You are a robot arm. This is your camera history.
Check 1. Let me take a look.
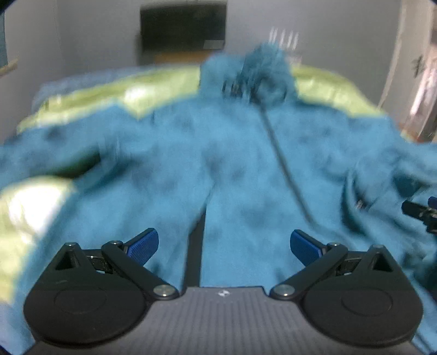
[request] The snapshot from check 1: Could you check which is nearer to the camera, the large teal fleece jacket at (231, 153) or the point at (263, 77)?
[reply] The large teal fleece jacket at (231, 153) is closest.
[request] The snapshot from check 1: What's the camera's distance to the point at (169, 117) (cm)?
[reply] Depth: 46.0 centimeters.
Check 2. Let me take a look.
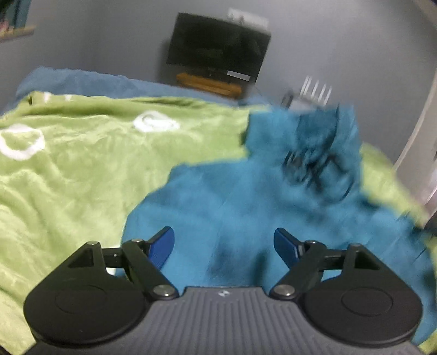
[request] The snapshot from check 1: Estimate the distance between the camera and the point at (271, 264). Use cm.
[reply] Somewhere near 22.8 centimeters.
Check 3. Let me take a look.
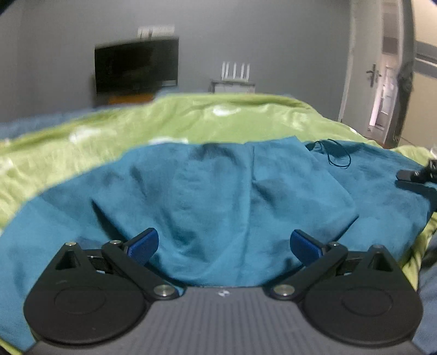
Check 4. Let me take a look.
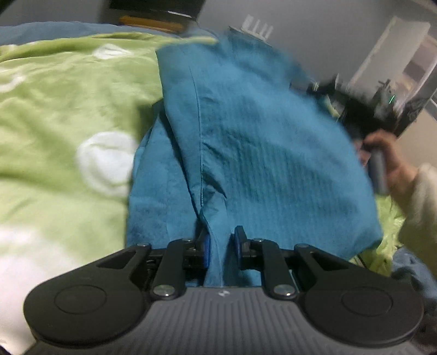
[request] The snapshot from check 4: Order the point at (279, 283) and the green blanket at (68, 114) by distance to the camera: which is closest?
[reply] The point at (279, 283) sits closer.
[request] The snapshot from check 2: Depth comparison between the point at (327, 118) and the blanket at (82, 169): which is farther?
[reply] It would be the point at (327, 118).
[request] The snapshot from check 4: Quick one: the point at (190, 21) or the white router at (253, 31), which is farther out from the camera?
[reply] The white router at (253, 31) is more distant.
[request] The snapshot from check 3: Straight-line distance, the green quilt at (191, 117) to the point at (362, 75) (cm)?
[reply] Close to 225.5 centimeters.
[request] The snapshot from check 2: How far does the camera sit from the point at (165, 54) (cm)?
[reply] 152.3 centimeters from the camera.
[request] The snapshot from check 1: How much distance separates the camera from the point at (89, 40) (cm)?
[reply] Somewhere near 142.4 centimeters.
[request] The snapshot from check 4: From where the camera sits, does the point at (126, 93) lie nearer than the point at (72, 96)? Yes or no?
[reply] No
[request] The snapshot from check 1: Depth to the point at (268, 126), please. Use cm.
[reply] I'd estimate 48.7 centimeters.
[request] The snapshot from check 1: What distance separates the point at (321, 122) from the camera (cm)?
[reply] About 51.0 centimeters.
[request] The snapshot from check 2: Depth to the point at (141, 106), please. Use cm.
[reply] It's roughly 44.0 centimeters from the lens.
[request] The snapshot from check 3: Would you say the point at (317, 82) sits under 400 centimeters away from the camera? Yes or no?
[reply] Yes
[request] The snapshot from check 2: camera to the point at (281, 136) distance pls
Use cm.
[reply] 41.5 centimeters from the camera.
